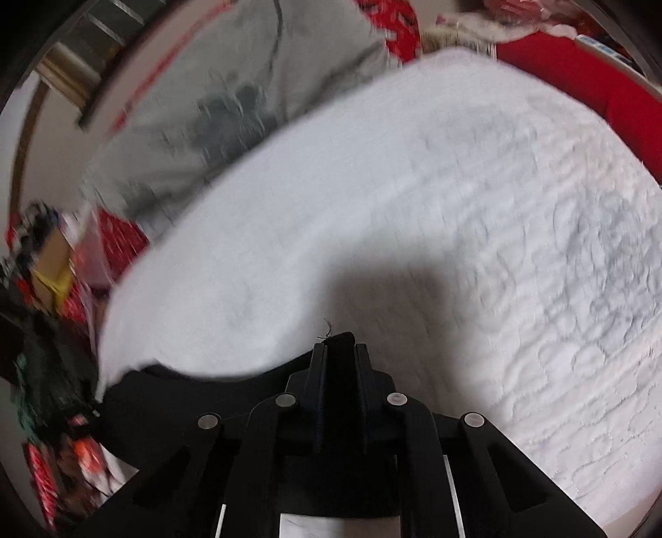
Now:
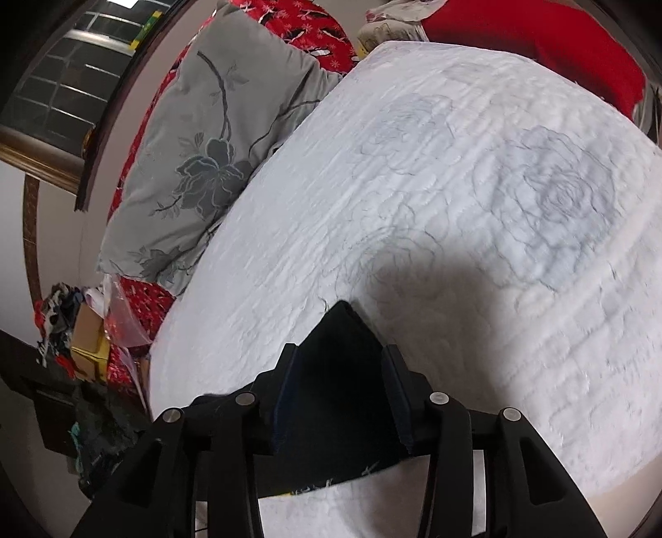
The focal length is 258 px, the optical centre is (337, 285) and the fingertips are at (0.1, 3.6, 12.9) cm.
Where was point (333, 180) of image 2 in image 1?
[386, 163]
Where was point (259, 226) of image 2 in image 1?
[274, 191]
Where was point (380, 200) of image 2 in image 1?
[446, 202]
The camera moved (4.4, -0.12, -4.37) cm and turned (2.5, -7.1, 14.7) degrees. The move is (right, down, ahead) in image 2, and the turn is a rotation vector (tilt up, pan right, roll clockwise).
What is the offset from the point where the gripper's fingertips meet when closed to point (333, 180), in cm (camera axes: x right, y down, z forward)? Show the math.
In image 1: (386, 163)
Lens distortion: small
With the camera's turn undone = (386, 163) rotated by (-2.5, 7.1, -14.7) degrees = (387, 161)
Parallax in x = 387 − 333 = 54 px
Pixels from centre = 387 − 337 = 50 px
Depth = (focal length × move right − pixels from centre × move ahead) / parallax = (258 × 4.4 − 50 × (-4.37)) / 54 = (1135.2 − (-218.5)) / 54 = 1353.7 / 54 = 25.1 cm
Right of the camera ≈ -0.5 cm
Down from the camera ≈ -10.9 cm
From the fingertips = (right, down, depth) − fingertips = (-0.5, -10.9, 25.1) − (0.1, 3.6, 12.9) = (-0.6, -14.5, 12.2) cm
Between the fingers? no
